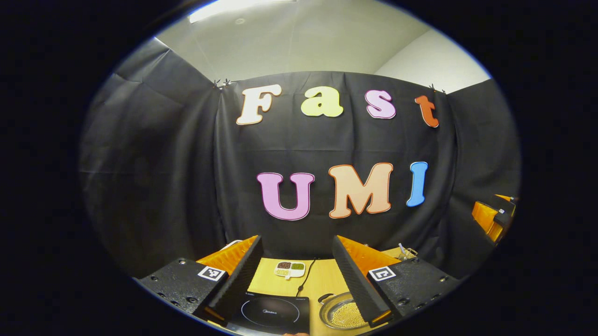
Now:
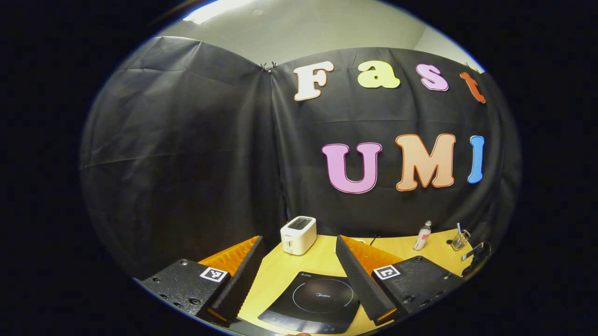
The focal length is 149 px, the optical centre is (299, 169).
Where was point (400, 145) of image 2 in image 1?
[333, 176]
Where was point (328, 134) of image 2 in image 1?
[264, 162]
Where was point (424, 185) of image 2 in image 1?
[358, 212]
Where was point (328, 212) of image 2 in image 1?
[265, 236]
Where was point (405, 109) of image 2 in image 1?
[343, 139]
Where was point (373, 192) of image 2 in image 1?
[307, 219]
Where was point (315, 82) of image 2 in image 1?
[259, 106]
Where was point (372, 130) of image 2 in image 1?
[306, 160]
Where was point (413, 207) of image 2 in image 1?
[350, 231]
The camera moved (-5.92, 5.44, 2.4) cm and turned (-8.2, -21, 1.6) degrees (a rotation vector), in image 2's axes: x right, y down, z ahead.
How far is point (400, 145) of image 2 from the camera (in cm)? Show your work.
Match in image 1: (333, 176)
Lens distortion: too large to triangulate
Depth ~ 57.3 cm
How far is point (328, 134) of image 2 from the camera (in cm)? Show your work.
Match in image 1: (264, 162)
Lens distortion: too large to triangulate
Depth ~ 77.1 cm
